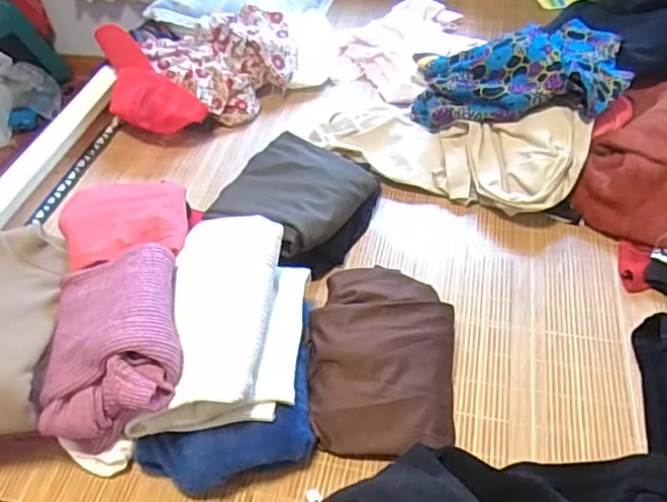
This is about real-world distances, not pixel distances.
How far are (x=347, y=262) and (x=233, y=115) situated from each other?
45.0 cm

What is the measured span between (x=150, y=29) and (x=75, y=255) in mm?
718

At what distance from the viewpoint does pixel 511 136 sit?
1.00 metres

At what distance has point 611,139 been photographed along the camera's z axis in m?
0.99

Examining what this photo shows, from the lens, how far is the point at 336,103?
1.22 meters

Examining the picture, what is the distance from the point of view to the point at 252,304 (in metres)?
0.70

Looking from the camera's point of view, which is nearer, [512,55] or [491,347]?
[491,347]

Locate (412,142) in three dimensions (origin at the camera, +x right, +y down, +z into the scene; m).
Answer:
(0.143, -0.196, 1.075)

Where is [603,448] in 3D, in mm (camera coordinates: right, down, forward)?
(322, 236, 710)

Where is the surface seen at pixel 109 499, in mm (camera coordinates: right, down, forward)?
(-268, 297, 712)

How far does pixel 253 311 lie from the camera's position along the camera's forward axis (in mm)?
700

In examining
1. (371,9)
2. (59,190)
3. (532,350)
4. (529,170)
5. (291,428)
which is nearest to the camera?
(291,428)

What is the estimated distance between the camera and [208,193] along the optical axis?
1.08 metres

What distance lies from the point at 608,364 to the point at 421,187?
415 millimetres

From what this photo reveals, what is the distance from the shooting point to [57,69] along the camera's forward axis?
2111 millimetres

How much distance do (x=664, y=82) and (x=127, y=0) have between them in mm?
1549

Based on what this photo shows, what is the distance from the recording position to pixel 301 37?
129.6 centimetres

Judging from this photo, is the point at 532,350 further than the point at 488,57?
No

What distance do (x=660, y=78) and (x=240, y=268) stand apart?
0.90m

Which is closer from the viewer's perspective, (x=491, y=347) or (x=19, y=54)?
(x=491, y=347)

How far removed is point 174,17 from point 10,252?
76.3 centimetres

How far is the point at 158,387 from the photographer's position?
64.0 cm

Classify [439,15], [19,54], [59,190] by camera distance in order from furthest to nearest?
[19,54]
[439,15]
[59,190]
